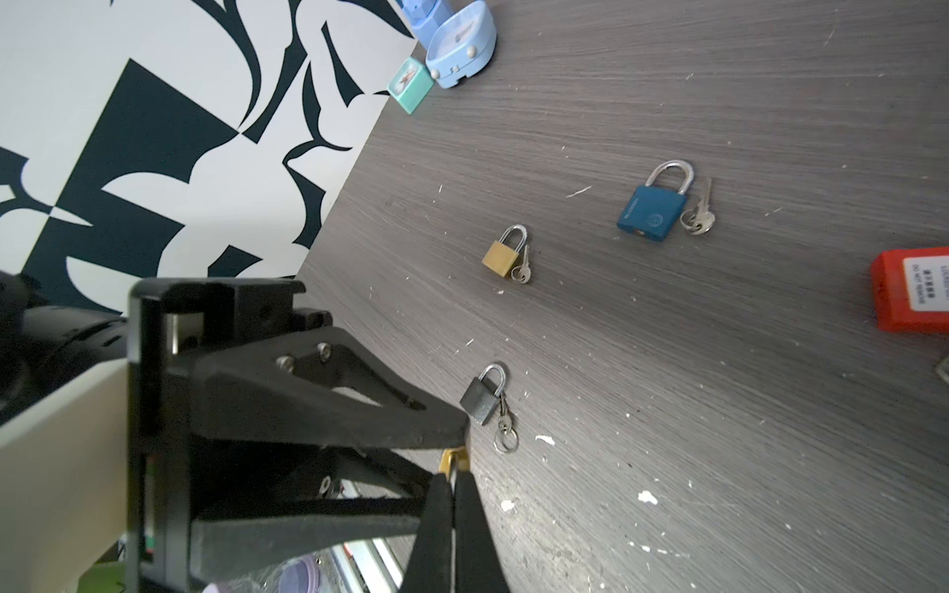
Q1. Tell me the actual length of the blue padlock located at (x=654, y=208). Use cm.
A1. Best guess, 6.7 cm.

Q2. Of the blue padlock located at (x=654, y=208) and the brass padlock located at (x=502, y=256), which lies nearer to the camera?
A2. The blue padlock is closest.

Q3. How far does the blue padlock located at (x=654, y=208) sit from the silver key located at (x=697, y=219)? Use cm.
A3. I'd say 3.0 cm.

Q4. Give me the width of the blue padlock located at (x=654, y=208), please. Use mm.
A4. It measures about 37 mm.

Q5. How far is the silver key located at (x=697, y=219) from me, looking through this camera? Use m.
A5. Depth: 0.250 m.

